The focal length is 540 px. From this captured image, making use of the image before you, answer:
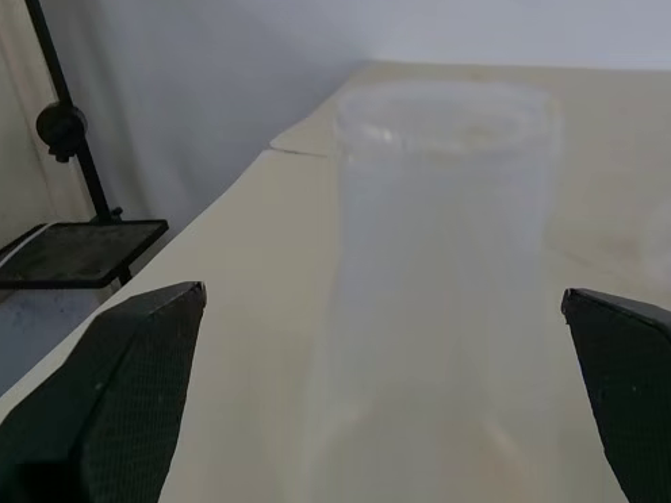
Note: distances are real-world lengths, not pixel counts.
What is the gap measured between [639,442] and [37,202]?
1013mm

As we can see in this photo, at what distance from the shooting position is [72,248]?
2.739 feet

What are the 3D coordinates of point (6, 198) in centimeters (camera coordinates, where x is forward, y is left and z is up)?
(87.1, 53.2, 8.6)

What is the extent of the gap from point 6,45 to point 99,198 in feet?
0.88

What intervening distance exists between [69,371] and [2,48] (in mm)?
983

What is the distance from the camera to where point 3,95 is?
2.822 feet

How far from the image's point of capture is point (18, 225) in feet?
2.92

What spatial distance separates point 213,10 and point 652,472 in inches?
37.45

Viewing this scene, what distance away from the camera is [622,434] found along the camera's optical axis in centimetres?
7.9

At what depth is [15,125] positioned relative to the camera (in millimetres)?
880

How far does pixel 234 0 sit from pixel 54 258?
492 millimetres

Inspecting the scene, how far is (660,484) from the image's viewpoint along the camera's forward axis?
0.227ft

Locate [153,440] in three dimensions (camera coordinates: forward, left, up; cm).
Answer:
(7.4, 2.6, -2.7)

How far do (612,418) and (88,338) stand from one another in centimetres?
7.9

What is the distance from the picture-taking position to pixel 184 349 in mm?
91

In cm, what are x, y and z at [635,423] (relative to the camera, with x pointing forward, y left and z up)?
(7.6, -4.4, -2.5)

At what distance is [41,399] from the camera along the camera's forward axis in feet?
0.20

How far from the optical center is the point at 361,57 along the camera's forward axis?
836 millimetres
